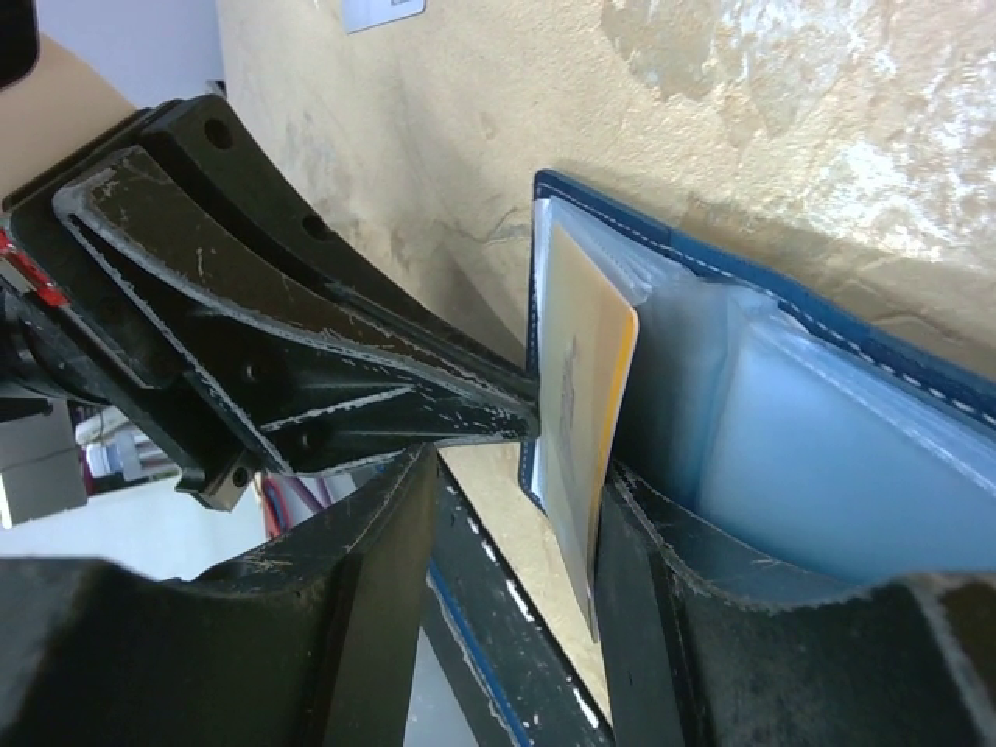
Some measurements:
[request] Robot, how far are your fingertips from the card holder @ (831, 444)? I need it in inches. Round it. Reply in plain English.
[reply] The fingertips are 3 inches from the card holder @ (831, 444).
[request] The yellow card @ (589, 322) is how far from the camera? I need it in inches. Round it. Reply in plain English.
[reply] The camera is 5 inches from the yellow card @ (589, 322).
